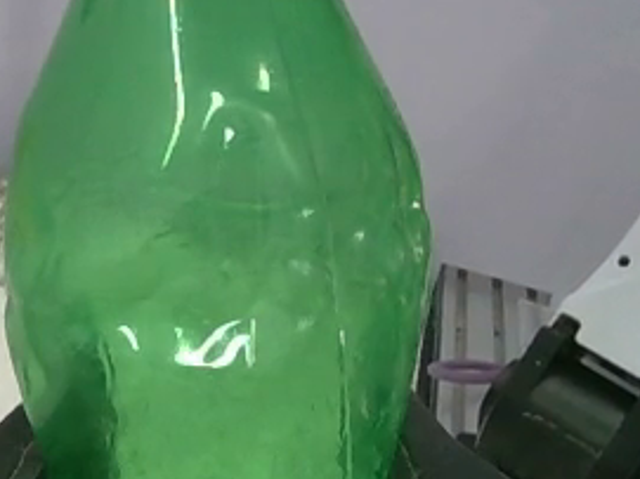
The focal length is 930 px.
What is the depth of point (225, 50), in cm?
9.4
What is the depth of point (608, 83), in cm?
66.4
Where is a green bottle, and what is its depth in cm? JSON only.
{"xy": [218, 239], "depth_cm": 9.3}
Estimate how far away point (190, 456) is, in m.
0.093
